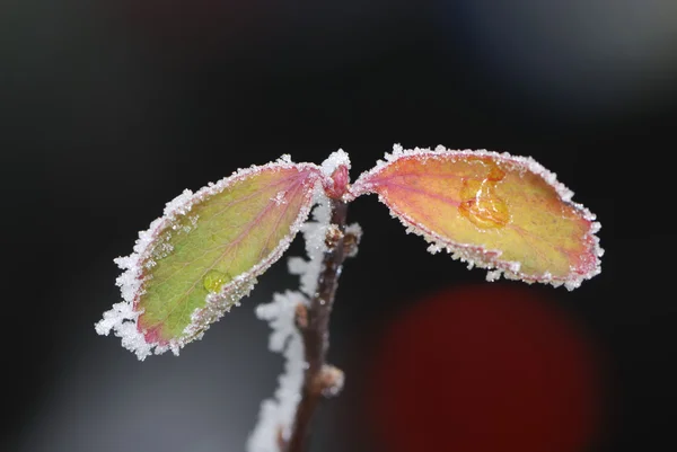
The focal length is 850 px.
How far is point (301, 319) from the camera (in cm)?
7.9
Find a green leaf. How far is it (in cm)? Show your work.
Position in the image: (207, 254)
Edge pixels: (119, 335), (308, 164)
Size in the image = sqrt((308 - 119)^2 + (335 - 164)^2) = 255 px
Real size: about 2.0 cm
Depth = focal length * real size / size in the image = 850 * 2.0 / 255 = 6.7 cm
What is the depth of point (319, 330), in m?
0.079
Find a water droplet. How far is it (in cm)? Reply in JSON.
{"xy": [484, 200], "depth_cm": 6.8}
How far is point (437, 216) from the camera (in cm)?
6.6
